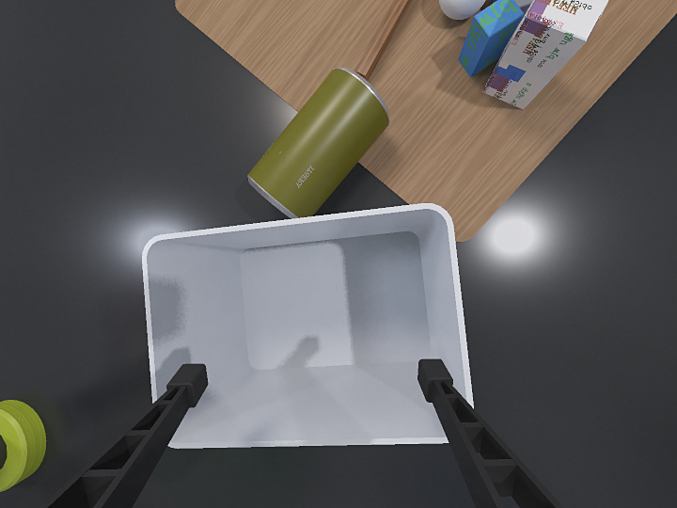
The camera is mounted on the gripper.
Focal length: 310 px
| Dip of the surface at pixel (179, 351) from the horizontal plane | 90 deg |
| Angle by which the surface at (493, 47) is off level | 90 deg |
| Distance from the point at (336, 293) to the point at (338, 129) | 15 centimeters |
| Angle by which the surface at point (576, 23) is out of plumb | 90 deg |
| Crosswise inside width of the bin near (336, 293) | 12 centimeters |
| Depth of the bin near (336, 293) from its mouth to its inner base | 13 centimeters |
